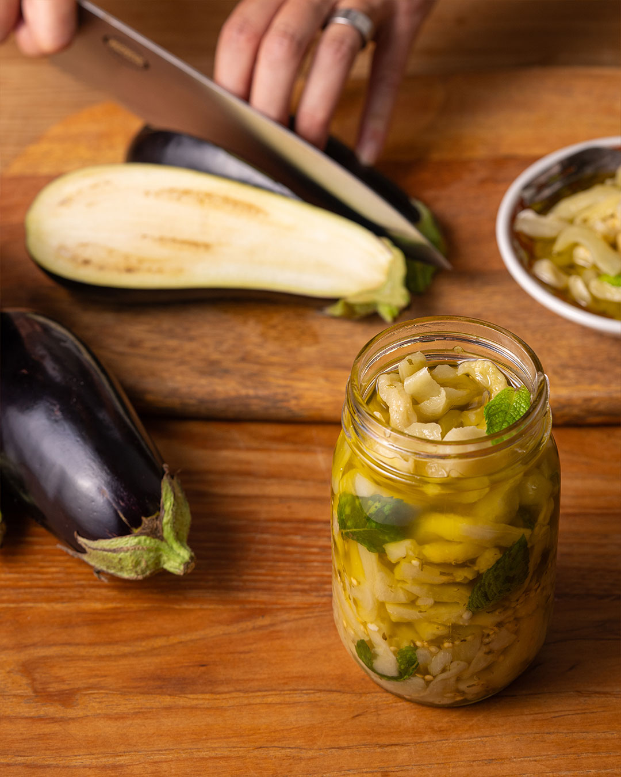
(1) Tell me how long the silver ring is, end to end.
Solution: My estimate is 1.0 inches.
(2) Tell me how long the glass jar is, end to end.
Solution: My estimate is 5.0 inches.
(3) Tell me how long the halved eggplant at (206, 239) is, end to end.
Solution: My estimate is 7.1 inches.
